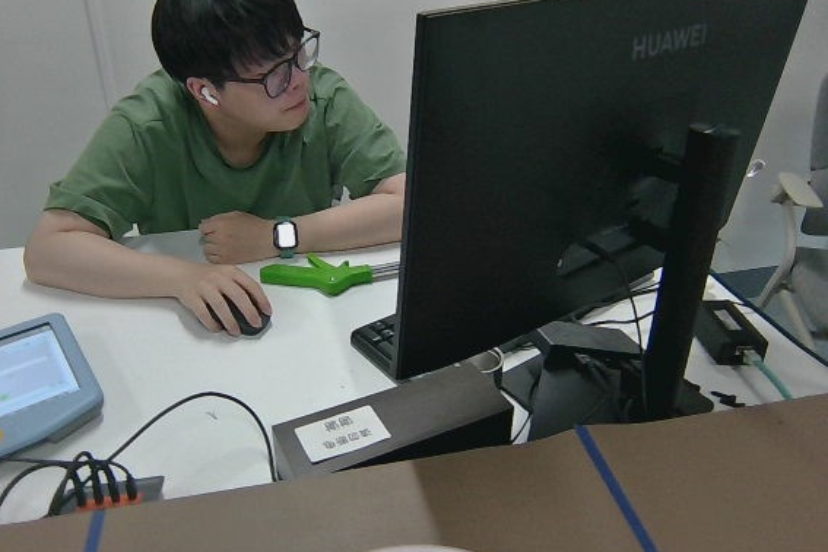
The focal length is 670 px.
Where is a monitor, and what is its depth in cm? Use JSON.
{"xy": [557, 110], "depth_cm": 53.7}
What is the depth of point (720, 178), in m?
0.57
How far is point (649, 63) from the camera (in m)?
0.58
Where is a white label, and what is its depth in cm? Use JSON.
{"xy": [355, 430], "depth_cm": 64.2}
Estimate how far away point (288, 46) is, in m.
0.93
